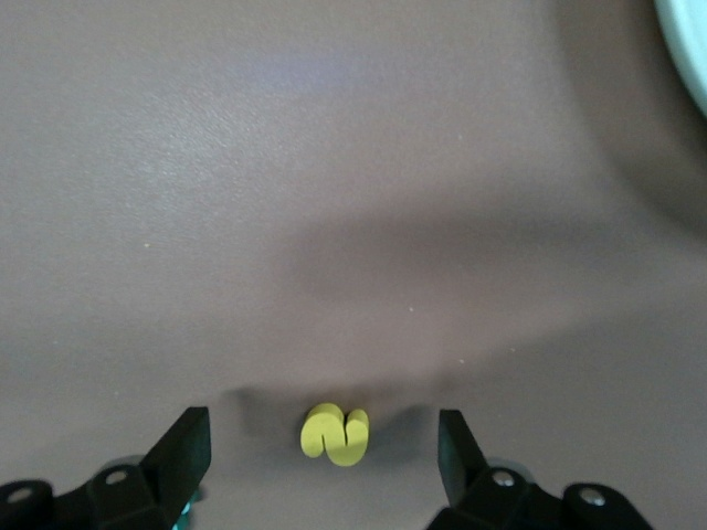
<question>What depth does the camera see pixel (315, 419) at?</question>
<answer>approx. 15.7 centimeters</answer>
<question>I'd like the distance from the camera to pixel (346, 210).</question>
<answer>approx. 15.0 centimeters</answer>
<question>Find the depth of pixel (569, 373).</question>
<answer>approx. 15.5 centimeters</answer>
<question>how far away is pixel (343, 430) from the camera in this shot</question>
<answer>approx. 15.6 centimeters</answer>
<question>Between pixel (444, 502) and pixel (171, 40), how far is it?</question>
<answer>approx. 19.7 centimeters</answer>
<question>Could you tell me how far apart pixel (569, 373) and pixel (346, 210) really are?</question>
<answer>approx. 10.1 centimeters</answer>
